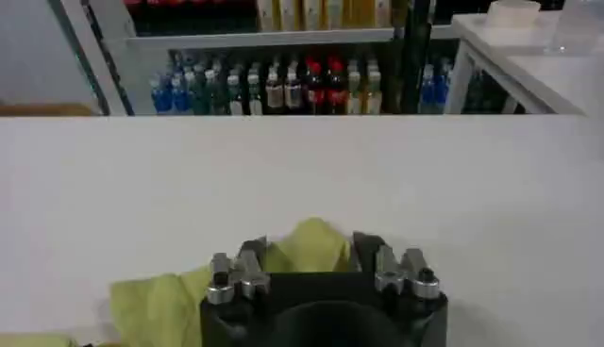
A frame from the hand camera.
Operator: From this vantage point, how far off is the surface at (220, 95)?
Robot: 114 cm
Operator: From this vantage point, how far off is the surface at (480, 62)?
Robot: 72 cm
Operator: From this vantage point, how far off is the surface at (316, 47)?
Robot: 117 cm
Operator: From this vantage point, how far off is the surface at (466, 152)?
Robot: 32 cm
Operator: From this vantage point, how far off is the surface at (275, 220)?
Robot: 25 cm
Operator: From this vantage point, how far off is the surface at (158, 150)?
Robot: 35 cm
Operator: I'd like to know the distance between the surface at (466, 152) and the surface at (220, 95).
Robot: 99 cm
